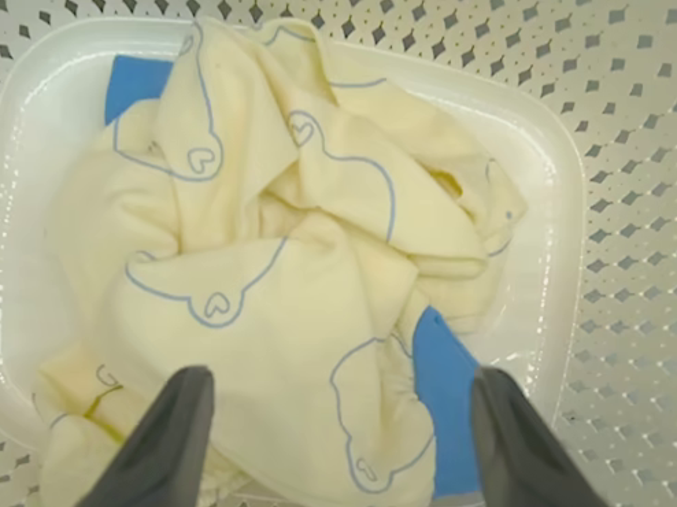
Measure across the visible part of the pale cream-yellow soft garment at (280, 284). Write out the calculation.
True span: about 16.9 cm
Endpoints: (280, 21), (280, 495)
Span in pixels = 495 - 21 = 474 px
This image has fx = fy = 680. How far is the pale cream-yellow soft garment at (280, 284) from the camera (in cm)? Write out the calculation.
Distance from the camera = focal length * true span / span in pixels = 680 * 16.9 / 474 = 24.2 cm
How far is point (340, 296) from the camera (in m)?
0.222
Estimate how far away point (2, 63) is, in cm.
25.1
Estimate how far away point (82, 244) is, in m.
0.231
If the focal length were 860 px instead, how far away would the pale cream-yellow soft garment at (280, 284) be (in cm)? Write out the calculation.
Distance from the camera = focal length * true span / span in pixels = 860 * 16.9 / 474 = 30.7 cm
